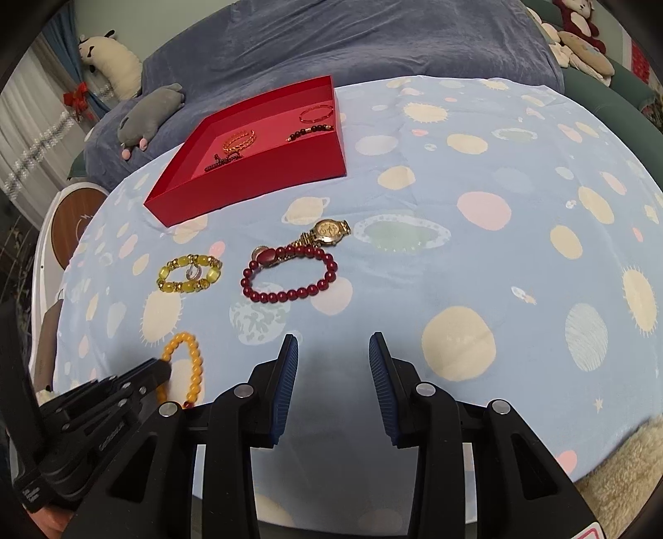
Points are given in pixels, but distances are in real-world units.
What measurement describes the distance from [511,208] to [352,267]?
0.474 feet

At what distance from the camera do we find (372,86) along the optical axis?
14.36 inches

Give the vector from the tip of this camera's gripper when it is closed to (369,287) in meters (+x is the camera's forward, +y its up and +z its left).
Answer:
(0.040, 0.031, -0.023)

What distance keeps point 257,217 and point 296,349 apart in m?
0.160

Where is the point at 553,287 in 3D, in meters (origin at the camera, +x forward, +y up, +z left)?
(0.131, -0.006, -0.155)

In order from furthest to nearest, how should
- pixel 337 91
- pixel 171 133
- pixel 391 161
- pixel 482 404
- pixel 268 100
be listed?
pixel 171 133, pixel 337 91, pixel 268 100, pixel 391 161, pixel 482 404

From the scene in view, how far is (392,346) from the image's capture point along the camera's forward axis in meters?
0.146

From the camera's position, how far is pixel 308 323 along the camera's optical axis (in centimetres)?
16.7

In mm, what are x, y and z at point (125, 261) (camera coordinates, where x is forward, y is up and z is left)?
(278, 25, 295)

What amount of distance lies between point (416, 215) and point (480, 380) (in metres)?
0.129

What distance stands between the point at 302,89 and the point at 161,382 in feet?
1.448

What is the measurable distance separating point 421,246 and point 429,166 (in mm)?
97

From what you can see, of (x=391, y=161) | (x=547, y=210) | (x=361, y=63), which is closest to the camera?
(x=547, y=210)

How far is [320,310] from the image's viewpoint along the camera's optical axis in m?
0.170

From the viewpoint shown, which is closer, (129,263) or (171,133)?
(129,263)

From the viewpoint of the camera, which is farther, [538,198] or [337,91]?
[337,91]

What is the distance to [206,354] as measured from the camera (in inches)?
6.82

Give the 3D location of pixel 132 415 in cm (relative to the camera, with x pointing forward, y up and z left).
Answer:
(10.8, -8.6, 12.7)

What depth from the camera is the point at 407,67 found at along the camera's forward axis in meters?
0.617

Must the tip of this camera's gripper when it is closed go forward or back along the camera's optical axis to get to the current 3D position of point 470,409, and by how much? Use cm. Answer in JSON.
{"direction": "back", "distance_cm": 5.7}

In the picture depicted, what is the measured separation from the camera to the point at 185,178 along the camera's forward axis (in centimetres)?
31.7

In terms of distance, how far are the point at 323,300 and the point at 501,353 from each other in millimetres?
120

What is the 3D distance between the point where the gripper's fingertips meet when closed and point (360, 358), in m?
0.026

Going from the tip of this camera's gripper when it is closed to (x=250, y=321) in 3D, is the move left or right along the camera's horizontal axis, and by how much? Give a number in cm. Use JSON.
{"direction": "left", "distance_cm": 6.1}

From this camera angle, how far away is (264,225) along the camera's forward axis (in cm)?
22.6

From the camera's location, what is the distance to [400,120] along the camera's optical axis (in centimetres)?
27.3

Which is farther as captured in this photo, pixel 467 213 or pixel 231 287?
pixel 231 287
